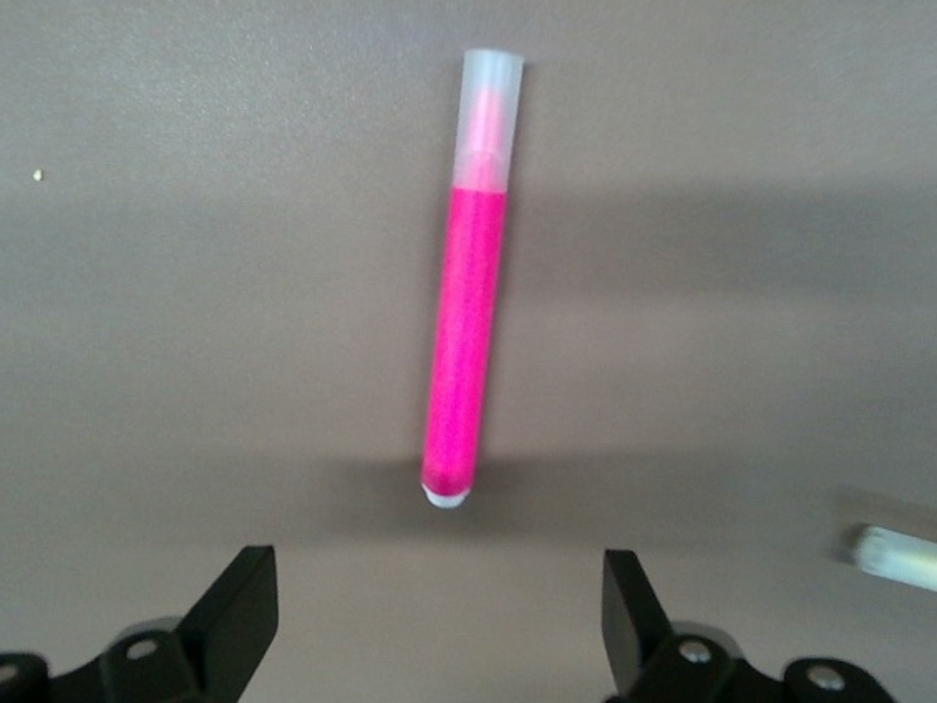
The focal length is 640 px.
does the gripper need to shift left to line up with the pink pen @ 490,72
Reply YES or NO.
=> NO
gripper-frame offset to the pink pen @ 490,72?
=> right 0.011 m, up 0.129 m, forward 0.021 m
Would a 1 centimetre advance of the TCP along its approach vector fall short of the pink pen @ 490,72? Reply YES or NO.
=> YES
